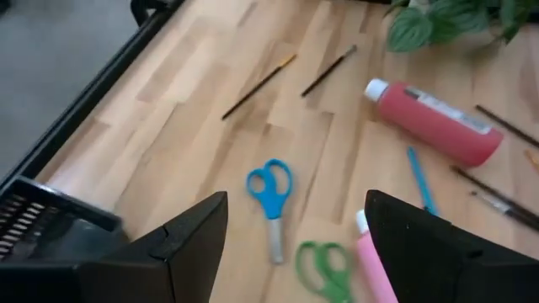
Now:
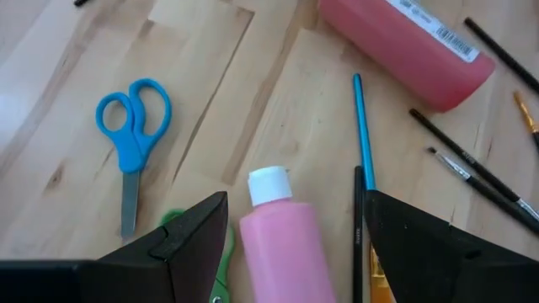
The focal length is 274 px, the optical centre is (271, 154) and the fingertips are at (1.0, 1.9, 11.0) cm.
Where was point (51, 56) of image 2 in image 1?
[211, 150]
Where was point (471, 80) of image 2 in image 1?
[488, 145]
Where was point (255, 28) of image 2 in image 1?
[336, 123]
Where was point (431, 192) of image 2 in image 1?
[480, 222]
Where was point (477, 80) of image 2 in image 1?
[493, 145]
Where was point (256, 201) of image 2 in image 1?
[363, 230]
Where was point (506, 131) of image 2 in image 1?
[527, 177]
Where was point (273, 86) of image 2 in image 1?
[355, 160]
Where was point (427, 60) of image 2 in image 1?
[456, 135]
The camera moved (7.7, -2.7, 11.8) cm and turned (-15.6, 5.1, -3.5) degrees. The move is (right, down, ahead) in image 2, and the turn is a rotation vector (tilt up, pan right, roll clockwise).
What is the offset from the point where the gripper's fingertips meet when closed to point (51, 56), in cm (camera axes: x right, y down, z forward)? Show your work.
Match in image 1: (211, 150)
Lens distortion: small
Without the rotation = (211, 150) rotated by (15.6, -5.1, 3.5) degrees = (184, 67)
Shift in x = 184 − 51 = 133 px
Pixels from centre = 184 − 271 = -87 px
Depth = (focal length × move right − pixels from centre × move ahead) ÷ shift = (274 × 7.7 − (-87) × 11.8) ÷ 133 = (2109.8 − (-1026.6)) ÷ 133 = 3136.4 ÷ 133 = 23.6 cm
Right of the camera ≈ -19.3 cm
Down from the camera ≈ -8.5 cm
Offset = (right, down, depth) − fingertips = (-19.3, -8.5, 23.6) − (1.0, 1.9, 11.0) = (-20.3, -10.4, 12.6) cm
Between the fingers? no
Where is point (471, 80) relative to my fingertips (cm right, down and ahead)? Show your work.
Match in image 1: (488, 145)
Lens distortion: small, but there's too little parallax to triangulate reliably
Depth ≈ 18.9 cm
Right of the camera ≈ 14.0 cm
Down from the camera ≈ -5.2 cm
Offset = (right, down, depth) − fingertips = (14.0, -5.2, 18.9) − (1.0, 1.9, 11.0) = (13.0, -7.1, 7.9) cm
Between the fingers? no
